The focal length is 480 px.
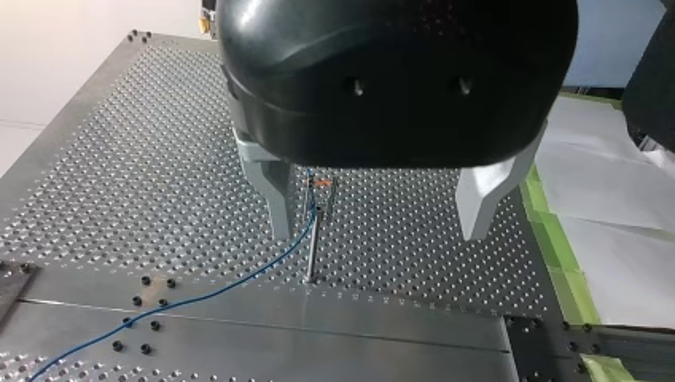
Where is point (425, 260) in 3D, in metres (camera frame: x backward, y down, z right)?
(-0.674, 0.076, 0.116)

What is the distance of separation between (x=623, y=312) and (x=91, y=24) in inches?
64.54

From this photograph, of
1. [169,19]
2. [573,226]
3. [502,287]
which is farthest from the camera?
[169,19]

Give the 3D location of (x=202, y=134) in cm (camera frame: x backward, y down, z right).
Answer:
(-82.6, -12.2, -23.9)

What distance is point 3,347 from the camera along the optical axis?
507 millimetres

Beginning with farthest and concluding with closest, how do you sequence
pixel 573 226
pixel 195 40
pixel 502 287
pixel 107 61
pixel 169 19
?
pixel 169 19 → pixel 195 40 → pixel 107 61 → pixel 573 226 → pixel 502 287

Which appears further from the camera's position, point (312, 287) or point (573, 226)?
point (573, 226)

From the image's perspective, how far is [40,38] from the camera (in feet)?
5.188

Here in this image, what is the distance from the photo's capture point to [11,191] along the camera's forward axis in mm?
672

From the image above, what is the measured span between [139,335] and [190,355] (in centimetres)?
6.3

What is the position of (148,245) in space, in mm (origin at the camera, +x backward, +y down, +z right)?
(-633, 52, -253)

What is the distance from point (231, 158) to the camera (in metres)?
0.789

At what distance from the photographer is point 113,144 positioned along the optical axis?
2.550ft

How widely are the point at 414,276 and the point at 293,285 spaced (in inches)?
6.43

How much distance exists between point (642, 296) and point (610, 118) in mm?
522

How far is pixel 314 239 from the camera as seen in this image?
579 mm

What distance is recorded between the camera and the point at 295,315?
58.1 cm

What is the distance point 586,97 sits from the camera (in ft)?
3.672

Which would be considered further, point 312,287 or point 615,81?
point 615,81

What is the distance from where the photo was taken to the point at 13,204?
0.656m

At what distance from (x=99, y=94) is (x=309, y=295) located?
1.873ft

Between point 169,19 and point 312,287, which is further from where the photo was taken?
point 169,19

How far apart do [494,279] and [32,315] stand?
0.567 m
